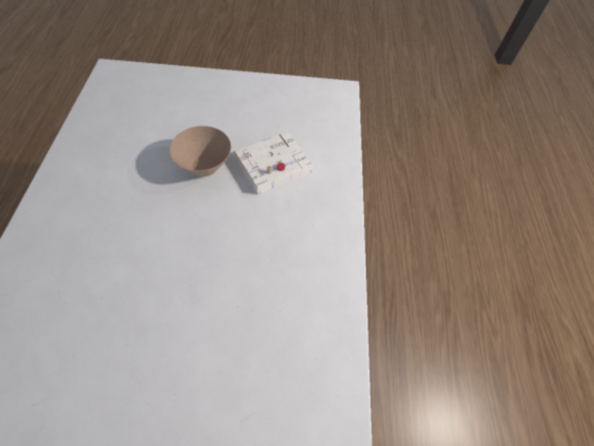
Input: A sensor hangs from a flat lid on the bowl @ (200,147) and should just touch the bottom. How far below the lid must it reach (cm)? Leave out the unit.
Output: 5.2
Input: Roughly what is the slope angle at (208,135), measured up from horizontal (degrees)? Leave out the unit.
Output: 61
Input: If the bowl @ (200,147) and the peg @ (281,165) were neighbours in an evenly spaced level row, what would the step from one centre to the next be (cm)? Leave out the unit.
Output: 15.0
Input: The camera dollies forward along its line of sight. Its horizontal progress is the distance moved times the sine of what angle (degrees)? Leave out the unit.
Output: 32
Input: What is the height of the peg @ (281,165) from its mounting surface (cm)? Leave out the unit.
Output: 0.8
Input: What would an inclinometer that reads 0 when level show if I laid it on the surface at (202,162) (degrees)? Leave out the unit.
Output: 1
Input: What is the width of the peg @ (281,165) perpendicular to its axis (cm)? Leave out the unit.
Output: 1.6
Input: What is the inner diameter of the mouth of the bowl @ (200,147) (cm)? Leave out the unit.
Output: 11.0
